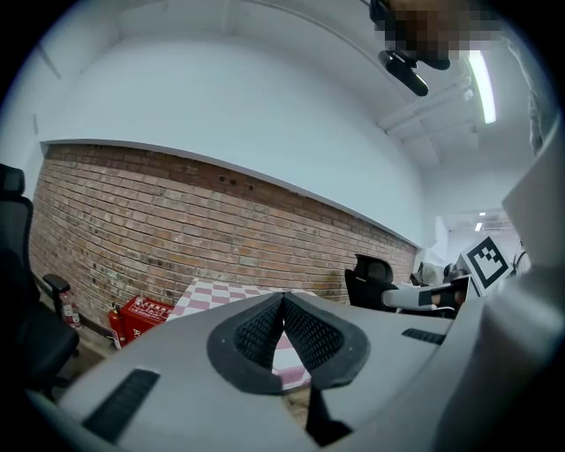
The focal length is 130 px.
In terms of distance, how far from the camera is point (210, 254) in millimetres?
720

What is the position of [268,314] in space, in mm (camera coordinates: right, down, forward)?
(-9, 62, 83)

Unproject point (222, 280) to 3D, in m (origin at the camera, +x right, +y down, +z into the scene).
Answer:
(-0.357, 0.325, 0.739)

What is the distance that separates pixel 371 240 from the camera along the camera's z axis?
1268 mm

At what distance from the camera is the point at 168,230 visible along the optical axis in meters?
0.632

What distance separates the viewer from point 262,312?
7.8 cm

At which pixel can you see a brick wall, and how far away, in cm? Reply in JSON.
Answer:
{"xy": [177, 230], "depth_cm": 65.4}

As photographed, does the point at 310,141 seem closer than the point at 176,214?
No

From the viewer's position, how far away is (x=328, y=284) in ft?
3.391

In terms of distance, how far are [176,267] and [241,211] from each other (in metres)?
0.516

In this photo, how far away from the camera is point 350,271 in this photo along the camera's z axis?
94.4 centimetres

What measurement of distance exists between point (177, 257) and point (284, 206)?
2.453ft

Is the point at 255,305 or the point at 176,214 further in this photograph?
the point at 176,214

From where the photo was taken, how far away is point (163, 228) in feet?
2.040

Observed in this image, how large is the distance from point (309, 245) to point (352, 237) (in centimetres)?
48.9

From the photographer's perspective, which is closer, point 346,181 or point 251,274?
point 251,274

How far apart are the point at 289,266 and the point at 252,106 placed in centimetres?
112.0

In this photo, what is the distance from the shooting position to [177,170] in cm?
65.1
